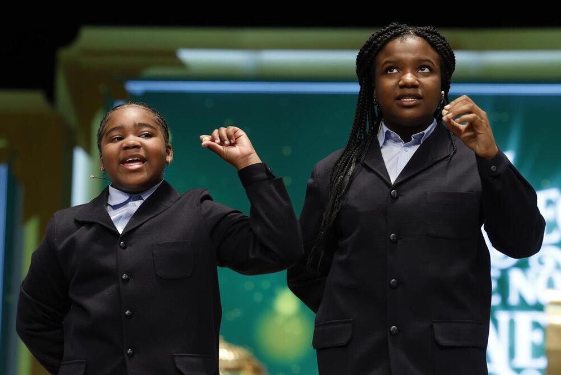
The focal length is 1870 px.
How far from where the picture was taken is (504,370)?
8969 millimetres

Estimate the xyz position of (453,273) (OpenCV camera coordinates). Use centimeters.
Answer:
(42, 21, 453)

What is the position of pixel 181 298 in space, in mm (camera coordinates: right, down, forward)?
(-248, 277, 4680)

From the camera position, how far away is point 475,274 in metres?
4.60

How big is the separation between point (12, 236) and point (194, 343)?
5.24m

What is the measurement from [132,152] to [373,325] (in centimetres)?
84

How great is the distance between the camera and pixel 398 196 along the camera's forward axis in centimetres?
467

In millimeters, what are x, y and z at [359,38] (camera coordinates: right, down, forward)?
(401, -753, 9461)

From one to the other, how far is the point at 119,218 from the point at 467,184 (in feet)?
3.06

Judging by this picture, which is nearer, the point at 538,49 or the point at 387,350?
the point at 387,350

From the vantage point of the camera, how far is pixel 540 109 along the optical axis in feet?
30.8

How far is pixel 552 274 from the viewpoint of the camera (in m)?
9.03

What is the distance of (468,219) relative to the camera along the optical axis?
4613 millimetres

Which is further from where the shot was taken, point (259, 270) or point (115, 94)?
point (115, 94)

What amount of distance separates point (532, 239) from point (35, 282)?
134 cm

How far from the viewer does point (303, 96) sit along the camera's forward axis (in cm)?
958

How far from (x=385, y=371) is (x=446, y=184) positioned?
0.51m

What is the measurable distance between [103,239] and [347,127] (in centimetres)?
476

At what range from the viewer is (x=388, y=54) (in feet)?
16.0

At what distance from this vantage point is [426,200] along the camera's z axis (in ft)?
15.2

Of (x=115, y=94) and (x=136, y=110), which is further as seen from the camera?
(x=115, y=94)
